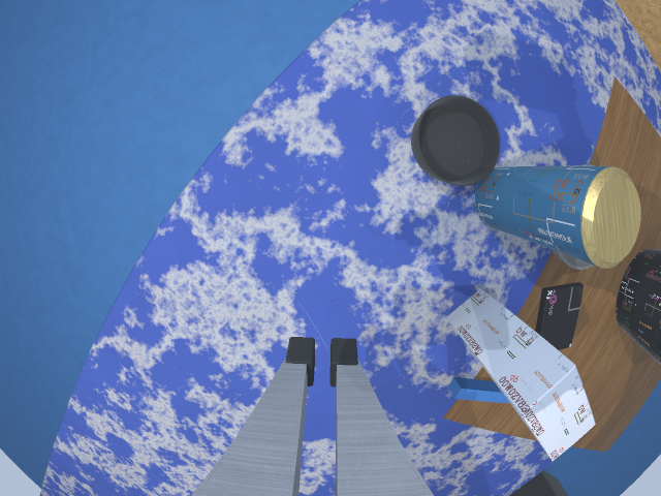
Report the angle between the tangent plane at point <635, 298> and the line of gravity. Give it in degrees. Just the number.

8

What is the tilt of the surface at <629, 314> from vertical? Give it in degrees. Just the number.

9

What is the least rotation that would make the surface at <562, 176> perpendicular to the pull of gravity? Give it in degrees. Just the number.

90

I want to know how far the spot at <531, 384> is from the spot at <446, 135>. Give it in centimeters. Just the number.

19

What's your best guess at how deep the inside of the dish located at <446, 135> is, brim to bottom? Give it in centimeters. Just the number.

2

